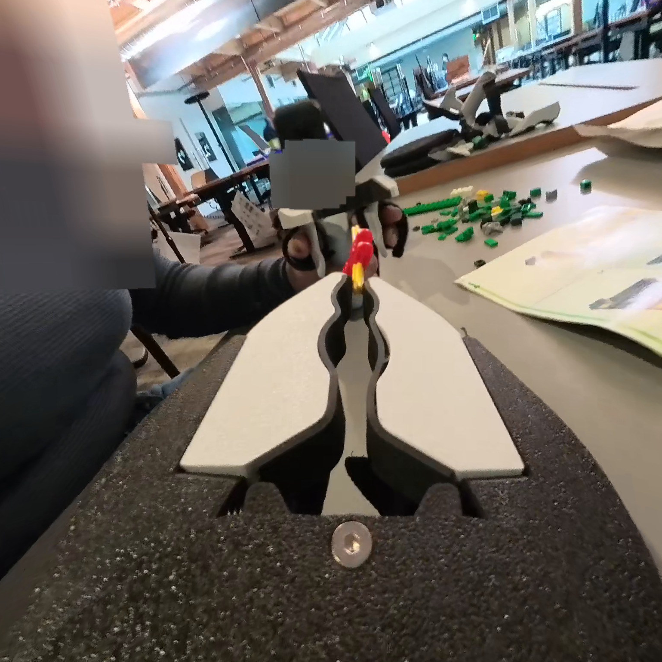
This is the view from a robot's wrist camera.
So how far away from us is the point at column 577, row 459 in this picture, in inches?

2.5 in

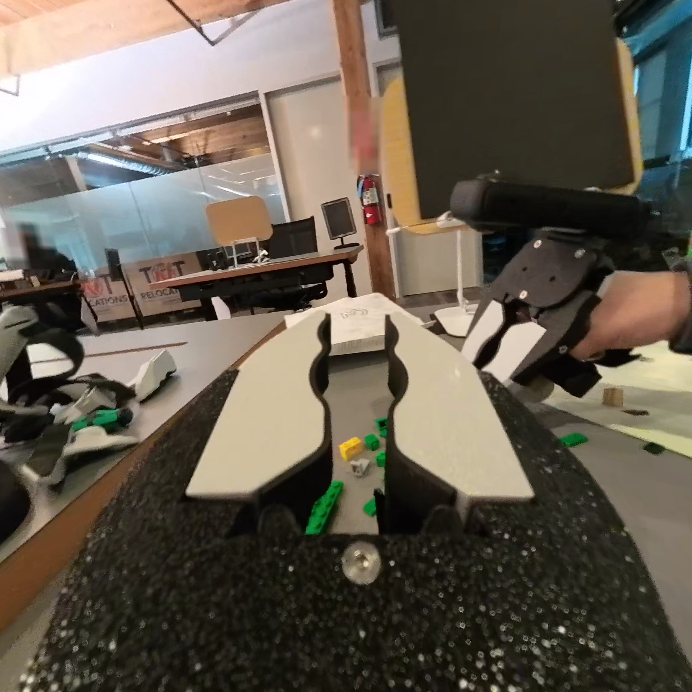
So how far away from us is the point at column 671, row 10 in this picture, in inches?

137.9 in

